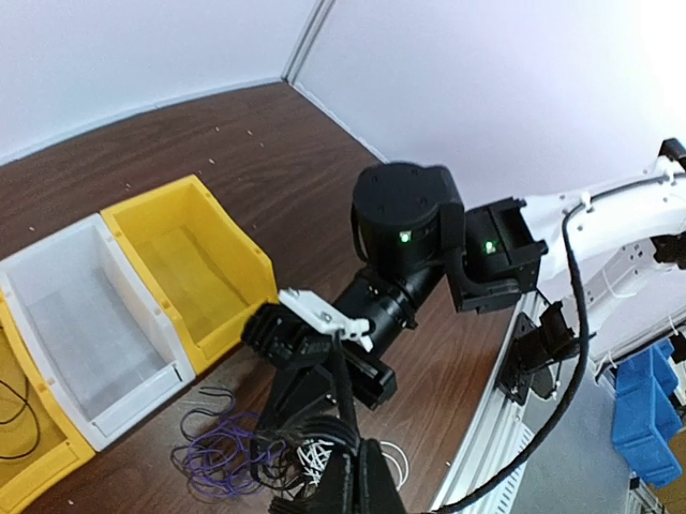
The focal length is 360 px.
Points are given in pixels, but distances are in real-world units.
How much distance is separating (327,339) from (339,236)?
1.183ft

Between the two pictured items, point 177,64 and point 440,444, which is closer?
point 440,444

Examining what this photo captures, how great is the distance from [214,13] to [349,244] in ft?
1.52

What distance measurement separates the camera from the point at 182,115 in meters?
0.53

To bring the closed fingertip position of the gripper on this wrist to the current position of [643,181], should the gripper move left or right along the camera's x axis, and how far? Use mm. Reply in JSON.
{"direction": "right", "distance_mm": 256}

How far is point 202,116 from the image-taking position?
1.810 ft

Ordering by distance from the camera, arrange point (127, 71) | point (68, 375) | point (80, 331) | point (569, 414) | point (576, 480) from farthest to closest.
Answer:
1. point (569, 414)
2. point (576, 480)
3. point (127, 71)
4. point (80, 331)
5. point (68, 375)

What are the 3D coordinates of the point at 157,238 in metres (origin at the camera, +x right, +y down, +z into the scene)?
(-0.235, -0.036, 0.390)

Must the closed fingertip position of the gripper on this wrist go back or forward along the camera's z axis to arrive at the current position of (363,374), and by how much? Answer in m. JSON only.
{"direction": "forward", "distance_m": 0.146}

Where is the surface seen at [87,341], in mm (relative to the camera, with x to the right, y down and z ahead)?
(-266, 74, 290)

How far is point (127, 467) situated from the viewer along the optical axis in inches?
9.84

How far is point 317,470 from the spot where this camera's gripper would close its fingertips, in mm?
259

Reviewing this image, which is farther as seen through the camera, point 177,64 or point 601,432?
point 601,432

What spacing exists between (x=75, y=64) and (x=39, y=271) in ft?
1.02

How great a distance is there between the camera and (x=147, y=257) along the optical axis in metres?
0.37

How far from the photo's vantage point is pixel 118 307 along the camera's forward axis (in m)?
0.33

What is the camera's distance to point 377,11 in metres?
0.61

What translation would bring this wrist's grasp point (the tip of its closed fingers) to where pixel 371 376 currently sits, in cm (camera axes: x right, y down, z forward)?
(1.2, 2.1, 14.4)

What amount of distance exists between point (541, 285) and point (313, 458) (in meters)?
0.63

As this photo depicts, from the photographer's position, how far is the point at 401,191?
0.22 metres

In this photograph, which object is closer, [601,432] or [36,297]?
[36,297]

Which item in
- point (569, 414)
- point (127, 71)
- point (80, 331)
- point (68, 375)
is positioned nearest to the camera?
point (68, 375)

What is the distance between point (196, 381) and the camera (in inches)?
12.99

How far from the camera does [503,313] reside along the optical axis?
2.082 feet

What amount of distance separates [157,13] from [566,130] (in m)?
0.71

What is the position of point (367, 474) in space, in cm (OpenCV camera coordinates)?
(0.3, 4.7, 7.2)

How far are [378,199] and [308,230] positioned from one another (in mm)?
307
